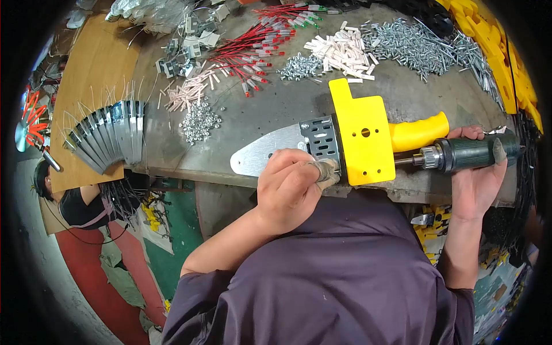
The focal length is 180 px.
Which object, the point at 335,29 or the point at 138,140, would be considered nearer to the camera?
the point at 335,29

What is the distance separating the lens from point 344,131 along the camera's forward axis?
0.18 m

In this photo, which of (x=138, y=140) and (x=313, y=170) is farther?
(x=138, y=140)

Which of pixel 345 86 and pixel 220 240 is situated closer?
pixel 345 86

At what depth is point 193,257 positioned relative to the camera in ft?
0.94

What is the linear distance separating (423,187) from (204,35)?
446 mm

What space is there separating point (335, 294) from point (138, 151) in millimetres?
486

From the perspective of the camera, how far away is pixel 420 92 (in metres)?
0.18

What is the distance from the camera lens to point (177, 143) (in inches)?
12.14

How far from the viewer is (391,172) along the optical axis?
17.4cm

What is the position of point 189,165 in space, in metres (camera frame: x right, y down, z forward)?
(-0.170, -0.027, 0.303)

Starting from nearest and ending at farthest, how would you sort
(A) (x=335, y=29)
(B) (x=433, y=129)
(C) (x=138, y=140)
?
(B) (x=433, y=129)
(A) (x=335, y=29)
(C) (x=138, y=140)

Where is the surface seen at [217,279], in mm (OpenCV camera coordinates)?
(-91, 147, 218)

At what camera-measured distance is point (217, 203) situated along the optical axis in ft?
4.19

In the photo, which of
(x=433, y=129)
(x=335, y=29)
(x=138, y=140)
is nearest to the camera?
(x=433, y=129)

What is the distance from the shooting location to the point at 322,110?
22.6 cm

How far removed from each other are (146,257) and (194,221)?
4.777 feet

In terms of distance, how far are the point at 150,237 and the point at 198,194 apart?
3.761ft

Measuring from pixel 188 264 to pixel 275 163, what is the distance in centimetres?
26.7

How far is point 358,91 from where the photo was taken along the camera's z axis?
0.21m

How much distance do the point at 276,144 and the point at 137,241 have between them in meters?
2.76

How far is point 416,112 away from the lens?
0.608ft

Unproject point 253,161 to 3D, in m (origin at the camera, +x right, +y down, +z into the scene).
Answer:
(-0.037, -0.027, 0.249)
